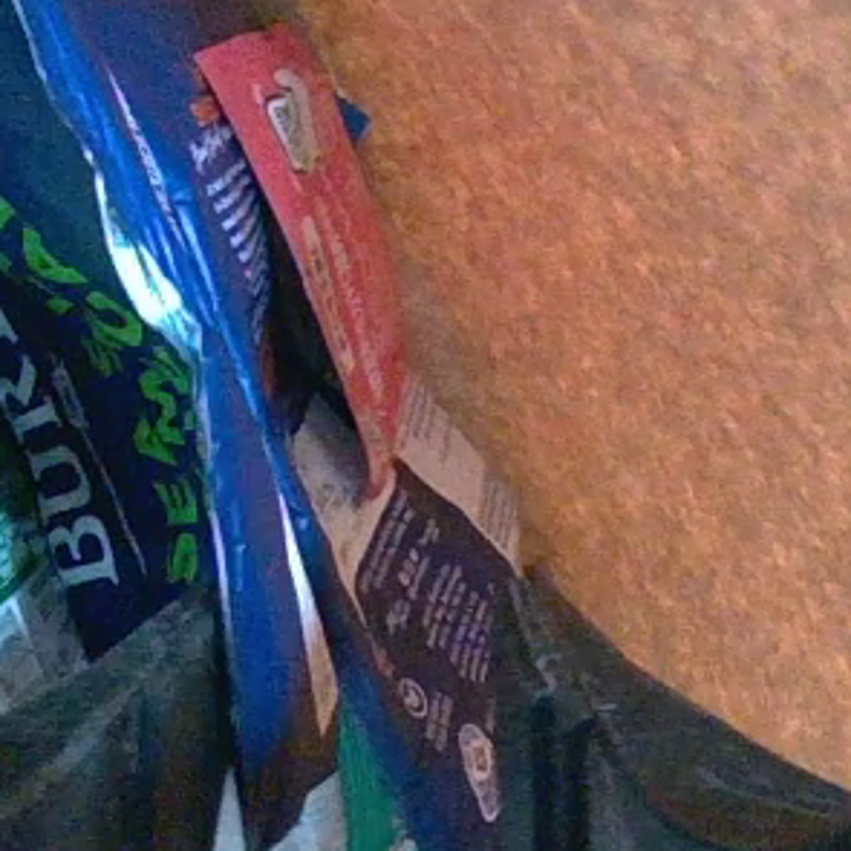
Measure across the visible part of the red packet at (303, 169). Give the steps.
True size ~ 8.6 cm
Opposite edges: (249, 34), (400, 409)
Size in pixels = sqrt((400 - 249)**2 + (409 - 34)**2) = 404 px
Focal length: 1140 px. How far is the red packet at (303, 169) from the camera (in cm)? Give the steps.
Depth = focal length * true size / size in pixels = 1140 * 8.6 / 404 = 24.3 cm
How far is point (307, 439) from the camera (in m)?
0.234
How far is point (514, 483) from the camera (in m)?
0.292
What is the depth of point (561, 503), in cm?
27.2
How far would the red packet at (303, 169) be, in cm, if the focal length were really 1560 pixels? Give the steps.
Depth = focal length * true size / size in pixels = 1560 * 8.6 / 404 = 33.2 cm
